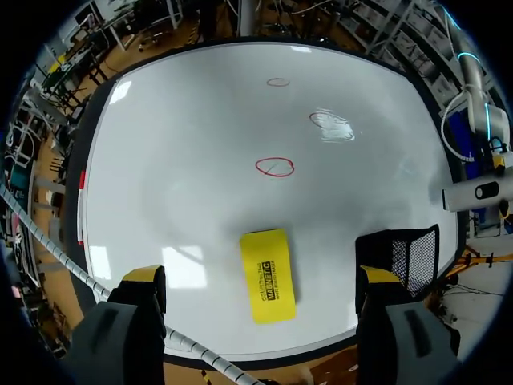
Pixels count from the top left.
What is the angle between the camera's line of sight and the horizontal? roughly 79°
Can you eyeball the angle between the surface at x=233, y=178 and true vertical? roughly 90°
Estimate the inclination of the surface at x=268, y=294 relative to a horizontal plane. roughly 1°
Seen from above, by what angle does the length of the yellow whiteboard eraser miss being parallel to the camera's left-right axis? roughly 82°
